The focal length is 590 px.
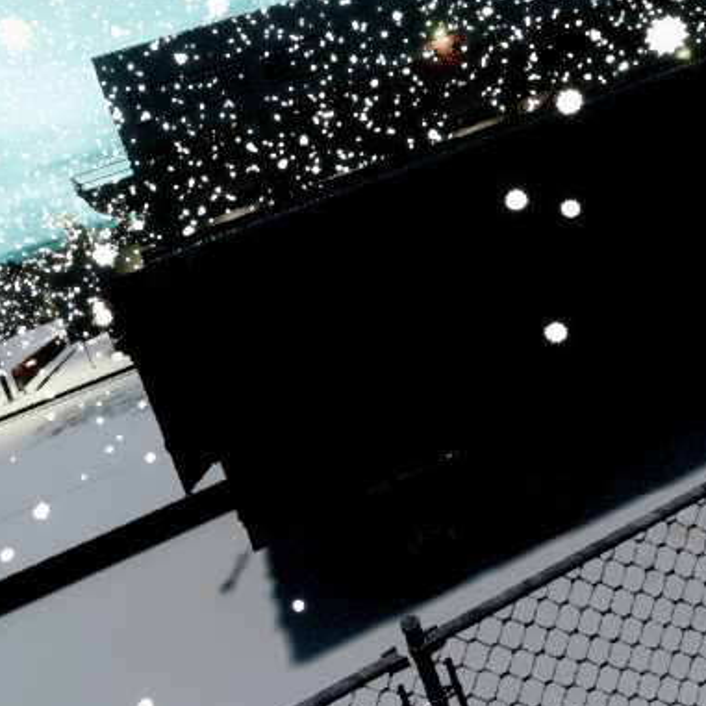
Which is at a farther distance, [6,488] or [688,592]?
[6,488]

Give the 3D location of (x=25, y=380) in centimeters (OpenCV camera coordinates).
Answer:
(-1504, 118, 2611)

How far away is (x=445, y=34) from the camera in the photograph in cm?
3513

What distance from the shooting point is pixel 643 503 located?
21.4 ft

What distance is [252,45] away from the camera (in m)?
31.4

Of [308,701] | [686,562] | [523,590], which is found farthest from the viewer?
[686,562]

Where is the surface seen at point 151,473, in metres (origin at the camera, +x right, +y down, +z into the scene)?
(-3.52, 1.99, 10.32)

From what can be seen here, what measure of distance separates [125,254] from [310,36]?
1895cm

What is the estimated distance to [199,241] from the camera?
5.01m

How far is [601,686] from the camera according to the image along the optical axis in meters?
4.80

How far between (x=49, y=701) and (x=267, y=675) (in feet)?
8.24

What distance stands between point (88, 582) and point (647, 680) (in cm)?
692

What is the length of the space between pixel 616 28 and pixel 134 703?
4341 centimetres

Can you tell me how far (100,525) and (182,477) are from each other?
3.02 metres

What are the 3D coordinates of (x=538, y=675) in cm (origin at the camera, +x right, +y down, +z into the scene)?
(134, 235, 511)

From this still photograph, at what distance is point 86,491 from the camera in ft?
34.5

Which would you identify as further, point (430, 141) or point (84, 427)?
point (430, 141)

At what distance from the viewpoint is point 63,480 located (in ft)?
40.6

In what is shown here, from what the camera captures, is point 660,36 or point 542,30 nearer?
point 660,36

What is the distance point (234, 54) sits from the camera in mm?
31411

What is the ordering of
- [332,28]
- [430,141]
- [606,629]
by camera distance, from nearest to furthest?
[606,629] → [332,28] → [430,141]

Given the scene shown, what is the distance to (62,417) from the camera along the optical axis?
18.3 metres

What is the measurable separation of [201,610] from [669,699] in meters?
4.66
